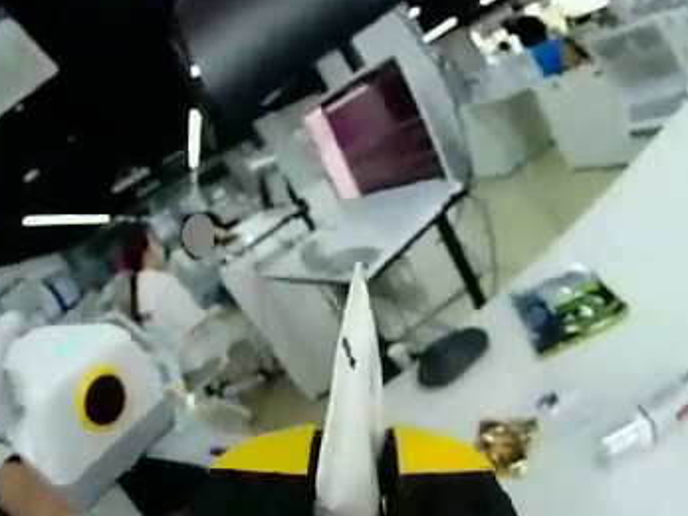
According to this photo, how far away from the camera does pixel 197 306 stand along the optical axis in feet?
6.772

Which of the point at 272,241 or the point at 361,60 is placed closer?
the point at 361,60

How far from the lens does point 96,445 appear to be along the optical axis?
13.2cm

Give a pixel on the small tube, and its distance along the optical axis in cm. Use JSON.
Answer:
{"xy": [661, 413], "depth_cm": 23.0}

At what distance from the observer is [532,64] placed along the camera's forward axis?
8.602 ft

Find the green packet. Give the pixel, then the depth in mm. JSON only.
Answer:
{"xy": [570, 308], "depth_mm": 447}

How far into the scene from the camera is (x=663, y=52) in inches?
49.60

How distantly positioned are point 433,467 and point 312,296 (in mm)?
1809

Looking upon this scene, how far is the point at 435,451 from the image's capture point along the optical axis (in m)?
0.094

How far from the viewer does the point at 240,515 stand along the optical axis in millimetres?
69

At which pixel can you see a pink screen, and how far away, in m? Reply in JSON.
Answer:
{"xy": [377, 129], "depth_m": 0.729}

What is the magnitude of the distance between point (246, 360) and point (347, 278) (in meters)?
1.867

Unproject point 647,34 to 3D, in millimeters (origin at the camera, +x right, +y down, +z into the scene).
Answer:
(1304, -935, 1255)

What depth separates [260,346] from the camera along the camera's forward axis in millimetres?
2325

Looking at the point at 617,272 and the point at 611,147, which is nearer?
the point at 617,272

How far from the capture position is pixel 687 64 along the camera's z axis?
120.2 cm

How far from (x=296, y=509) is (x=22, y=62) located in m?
2.739

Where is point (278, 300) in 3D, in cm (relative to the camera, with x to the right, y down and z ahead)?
(-28.7, 18.9, 182.6)

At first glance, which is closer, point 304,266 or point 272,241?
point 304,266

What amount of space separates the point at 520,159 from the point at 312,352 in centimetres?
269.5
